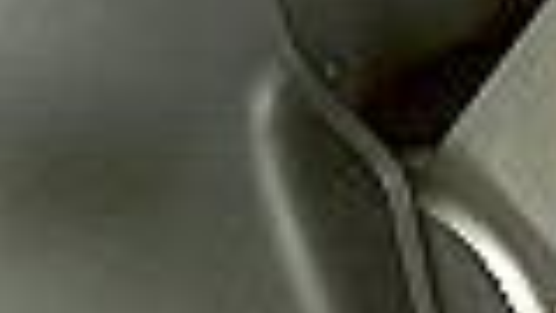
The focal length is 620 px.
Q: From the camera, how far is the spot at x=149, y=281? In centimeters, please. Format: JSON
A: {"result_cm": 24.7}
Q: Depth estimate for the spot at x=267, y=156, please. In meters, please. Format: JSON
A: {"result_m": 0.262}
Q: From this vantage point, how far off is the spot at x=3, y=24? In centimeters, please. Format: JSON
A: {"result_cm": 21.1}
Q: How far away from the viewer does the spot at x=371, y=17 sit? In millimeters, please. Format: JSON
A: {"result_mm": 320}
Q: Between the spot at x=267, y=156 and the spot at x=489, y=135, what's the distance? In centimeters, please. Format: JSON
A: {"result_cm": 9.1}
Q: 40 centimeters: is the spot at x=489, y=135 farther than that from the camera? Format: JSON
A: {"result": false}
